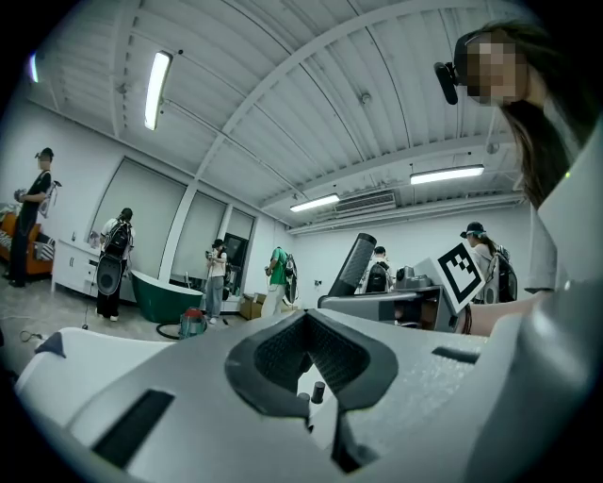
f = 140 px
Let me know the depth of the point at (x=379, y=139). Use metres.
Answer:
The distance from the camera to the point at (x=379, y=139) is 1.64 metres.
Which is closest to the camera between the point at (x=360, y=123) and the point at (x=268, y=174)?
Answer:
When the point at (x=360, y=123) and the point at (x=268, y=174) are compared by distance to the camera, the closer is the point at (x=360, y=123).
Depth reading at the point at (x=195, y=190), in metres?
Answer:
The point at (x=195, y=190) appears at a camera distance of 2.67 metres.
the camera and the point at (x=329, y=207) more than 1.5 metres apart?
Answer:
yep
